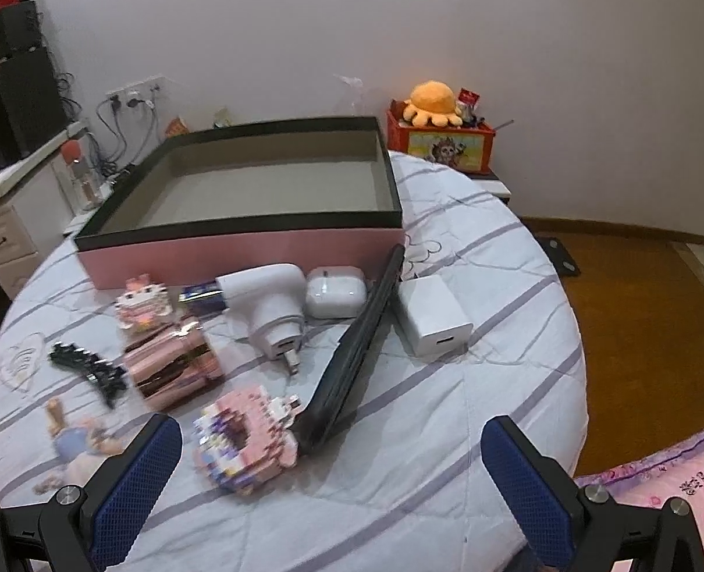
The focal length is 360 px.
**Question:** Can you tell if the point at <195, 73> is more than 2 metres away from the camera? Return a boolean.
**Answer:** false

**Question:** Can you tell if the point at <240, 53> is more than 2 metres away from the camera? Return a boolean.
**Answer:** false

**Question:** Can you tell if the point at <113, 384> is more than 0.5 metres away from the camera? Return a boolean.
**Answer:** false

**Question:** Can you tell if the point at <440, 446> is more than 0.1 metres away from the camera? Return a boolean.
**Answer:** true

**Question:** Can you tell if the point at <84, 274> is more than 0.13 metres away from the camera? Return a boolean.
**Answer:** true

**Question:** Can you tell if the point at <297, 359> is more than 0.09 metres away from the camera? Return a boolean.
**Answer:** true

